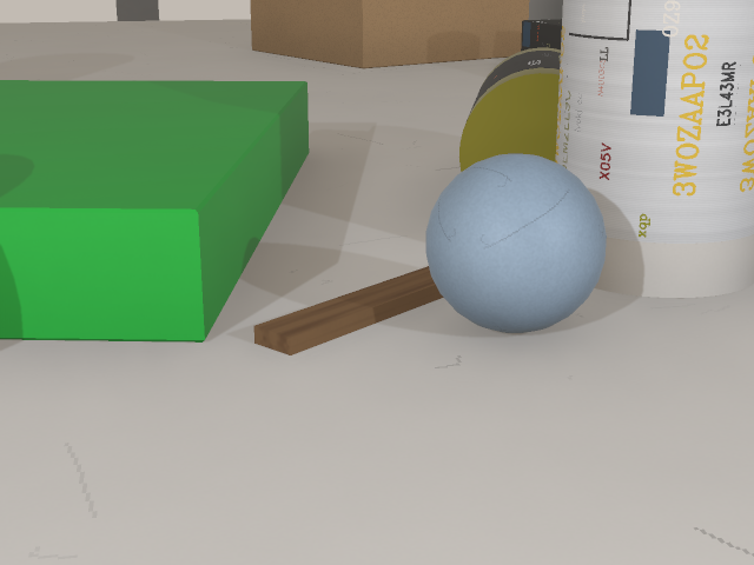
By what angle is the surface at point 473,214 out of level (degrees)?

63

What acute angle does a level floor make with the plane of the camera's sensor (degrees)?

73

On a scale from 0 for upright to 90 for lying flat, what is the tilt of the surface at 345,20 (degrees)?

0

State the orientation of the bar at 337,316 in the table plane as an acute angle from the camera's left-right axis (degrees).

48

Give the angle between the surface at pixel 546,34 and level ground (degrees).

90

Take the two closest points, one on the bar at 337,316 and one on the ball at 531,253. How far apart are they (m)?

0.011

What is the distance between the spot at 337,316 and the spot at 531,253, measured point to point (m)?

0.051

